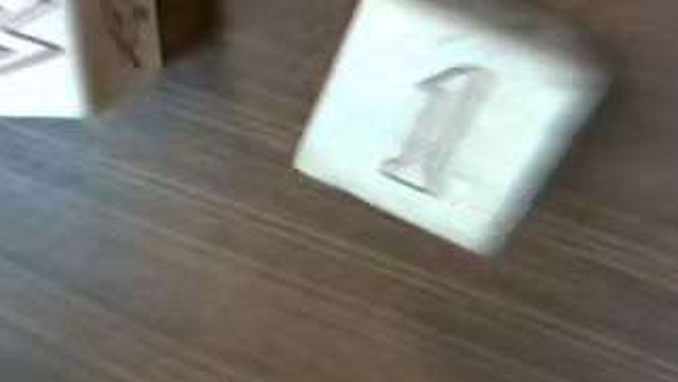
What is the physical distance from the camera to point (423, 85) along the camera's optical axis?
93 millimetres

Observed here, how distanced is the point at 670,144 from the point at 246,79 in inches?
2.88

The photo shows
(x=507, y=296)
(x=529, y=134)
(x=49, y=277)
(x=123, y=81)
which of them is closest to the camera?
(x=529, y=134)

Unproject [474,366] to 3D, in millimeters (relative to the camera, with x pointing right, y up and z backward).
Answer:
(27, -36, -148)

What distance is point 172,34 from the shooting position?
128 millimetres

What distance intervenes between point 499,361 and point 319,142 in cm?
7.2

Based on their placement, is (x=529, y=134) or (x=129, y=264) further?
(x=129, y=264)

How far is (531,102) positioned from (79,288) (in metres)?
0.116

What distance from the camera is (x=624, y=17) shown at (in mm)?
115

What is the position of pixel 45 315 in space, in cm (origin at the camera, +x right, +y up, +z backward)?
(-7.5, -3.2, -16.6)

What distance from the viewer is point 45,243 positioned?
0.157 m

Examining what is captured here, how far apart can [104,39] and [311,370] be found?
0.289ft

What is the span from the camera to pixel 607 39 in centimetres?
11.6

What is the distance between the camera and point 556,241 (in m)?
0.133

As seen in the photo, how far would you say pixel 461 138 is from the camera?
0.095 meters

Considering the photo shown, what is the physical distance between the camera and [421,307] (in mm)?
145

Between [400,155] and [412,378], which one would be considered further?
[412,378]

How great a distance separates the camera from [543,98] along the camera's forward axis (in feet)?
0.299

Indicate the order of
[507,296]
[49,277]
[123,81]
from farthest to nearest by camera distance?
1. [49,277]
2. [507,296]
3. [123,81]

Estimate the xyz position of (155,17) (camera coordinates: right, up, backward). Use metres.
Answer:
(-0.035, 0.033, -0.126)

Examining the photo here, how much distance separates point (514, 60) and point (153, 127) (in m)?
0.077

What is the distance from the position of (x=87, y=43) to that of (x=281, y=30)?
1.44 inches

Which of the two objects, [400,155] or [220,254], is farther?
[220,254]
